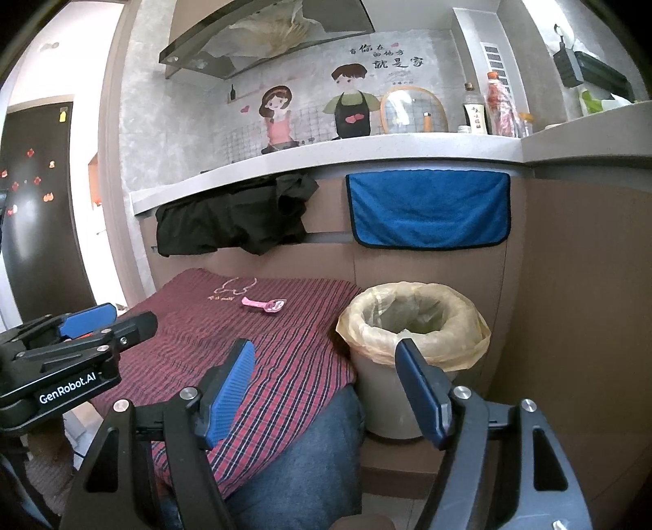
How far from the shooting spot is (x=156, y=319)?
0.147 m

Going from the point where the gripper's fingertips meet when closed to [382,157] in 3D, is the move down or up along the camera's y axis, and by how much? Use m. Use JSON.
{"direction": "up", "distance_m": 0.280}

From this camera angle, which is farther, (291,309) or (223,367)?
(291,309)

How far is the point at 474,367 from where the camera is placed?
57.5cm

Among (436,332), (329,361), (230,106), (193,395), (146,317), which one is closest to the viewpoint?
(193,395)

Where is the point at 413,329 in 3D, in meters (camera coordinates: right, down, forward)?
(0.203, 0.121, 0.541)

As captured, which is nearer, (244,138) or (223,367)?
(223,367)

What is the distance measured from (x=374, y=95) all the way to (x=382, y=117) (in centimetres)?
21.3

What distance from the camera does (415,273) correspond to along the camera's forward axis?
0.551m

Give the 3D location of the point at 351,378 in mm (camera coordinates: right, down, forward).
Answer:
(46, 170, 394)

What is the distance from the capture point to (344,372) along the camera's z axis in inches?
15.35

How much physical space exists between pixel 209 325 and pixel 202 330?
0.021 metres

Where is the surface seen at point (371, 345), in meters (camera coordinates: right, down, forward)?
(0.075, 0.109, 0.381)

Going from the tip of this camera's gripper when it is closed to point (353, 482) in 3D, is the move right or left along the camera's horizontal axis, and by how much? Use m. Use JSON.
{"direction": "right", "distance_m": 0.037}

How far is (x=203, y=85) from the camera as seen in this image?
3.408 ft

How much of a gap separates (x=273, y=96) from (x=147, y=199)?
806mm

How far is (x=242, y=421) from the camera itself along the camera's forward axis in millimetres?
255

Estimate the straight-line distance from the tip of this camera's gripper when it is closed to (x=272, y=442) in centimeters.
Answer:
21.1

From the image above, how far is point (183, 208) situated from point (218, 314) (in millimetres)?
442

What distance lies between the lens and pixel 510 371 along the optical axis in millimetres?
461

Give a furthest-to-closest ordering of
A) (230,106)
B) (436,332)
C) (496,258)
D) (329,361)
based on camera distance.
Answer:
(230,106) > (496,258) > (329,361) > (436,332)

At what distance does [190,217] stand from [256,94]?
0.861 metres

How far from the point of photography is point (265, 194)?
0.585 meters

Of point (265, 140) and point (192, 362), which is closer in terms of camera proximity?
point (192, 362)

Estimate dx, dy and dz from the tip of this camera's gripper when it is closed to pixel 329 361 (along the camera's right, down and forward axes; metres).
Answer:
(0.008, 0.104, 0.272)

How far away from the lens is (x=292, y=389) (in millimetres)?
318

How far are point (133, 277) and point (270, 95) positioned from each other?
1.110 metres
